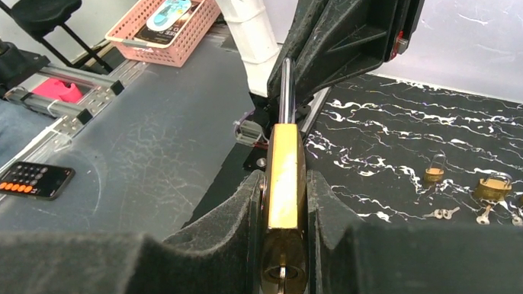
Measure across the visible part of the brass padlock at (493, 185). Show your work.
Actual size ~ 4.8 cm
Edge pixels: (479, 183), (510, 188)
Size in the image = sqrt((510 - 479)**2 + (188 - 183)**2) = 31 px
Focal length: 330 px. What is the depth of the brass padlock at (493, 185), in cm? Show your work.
Distance = focal length * actual size / size in the image = 330 * 4.8 / 31 = 51.1 cm
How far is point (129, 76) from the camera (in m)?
0.873
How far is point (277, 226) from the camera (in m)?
0.091
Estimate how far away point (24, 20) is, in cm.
149.6
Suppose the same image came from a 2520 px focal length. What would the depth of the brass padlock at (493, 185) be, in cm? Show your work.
Distance = focal length * actual size / size in the image = 2520 * 4.8 / 31 = 390.2 cm
